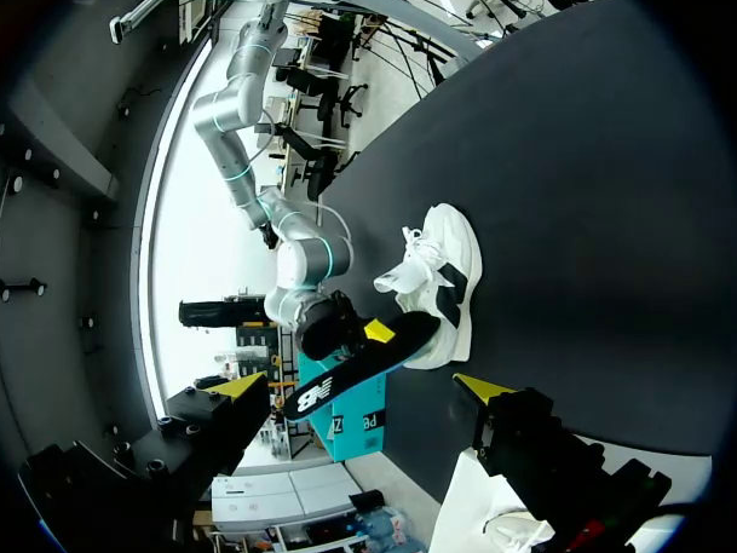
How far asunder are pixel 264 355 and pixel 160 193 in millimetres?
2721

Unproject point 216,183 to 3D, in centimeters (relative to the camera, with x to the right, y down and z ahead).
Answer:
(-209.0, -130.4, 291.0)

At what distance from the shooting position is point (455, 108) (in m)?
0.432

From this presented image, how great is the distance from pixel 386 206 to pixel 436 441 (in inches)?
23.81

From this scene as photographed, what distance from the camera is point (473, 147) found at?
40.6cm

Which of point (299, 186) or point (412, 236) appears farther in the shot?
point (299, 186)

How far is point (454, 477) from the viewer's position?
0.785 feet

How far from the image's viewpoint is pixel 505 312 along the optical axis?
35.8 cm

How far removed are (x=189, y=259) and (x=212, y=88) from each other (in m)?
2.880

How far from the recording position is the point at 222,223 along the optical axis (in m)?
2.971

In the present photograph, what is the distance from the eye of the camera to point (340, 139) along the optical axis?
128.07 inches

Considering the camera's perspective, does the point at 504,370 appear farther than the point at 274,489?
No

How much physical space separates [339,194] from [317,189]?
61.88 inches

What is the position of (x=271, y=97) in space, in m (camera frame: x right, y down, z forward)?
(-1.559, -2.967, 3.229)

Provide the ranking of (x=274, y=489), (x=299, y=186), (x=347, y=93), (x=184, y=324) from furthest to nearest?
(x=299, y=186), (x=347, y=93), (x=274, y=489), (x=184, y=324)

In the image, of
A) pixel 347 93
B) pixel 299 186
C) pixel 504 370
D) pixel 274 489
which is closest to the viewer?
pixel 504 370

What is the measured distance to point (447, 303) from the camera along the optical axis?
395mm

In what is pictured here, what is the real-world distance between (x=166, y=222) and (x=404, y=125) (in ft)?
11.456

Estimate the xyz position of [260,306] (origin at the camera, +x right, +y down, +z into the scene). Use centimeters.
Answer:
(-120.8, 33.7, 268.2)

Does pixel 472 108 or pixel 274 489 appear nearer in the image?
pixel 472 108

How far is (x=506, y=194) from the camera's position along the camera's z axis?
354 mm

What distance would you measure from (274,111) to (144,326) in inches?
142.63

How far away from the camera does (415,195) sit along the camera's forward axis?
57.0 cm
